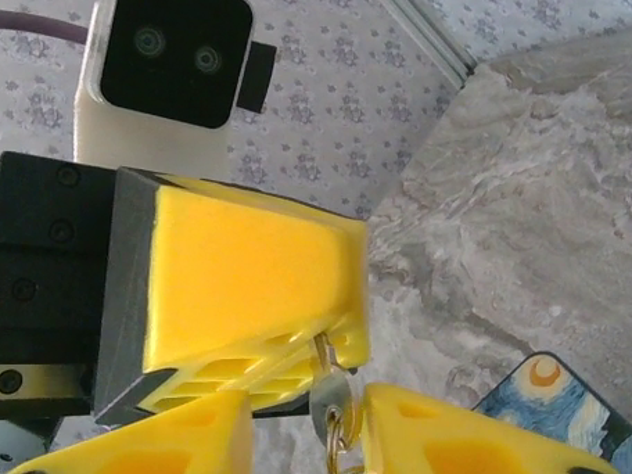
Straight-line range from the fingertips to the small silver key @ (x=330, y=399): 0.5 centimetres.
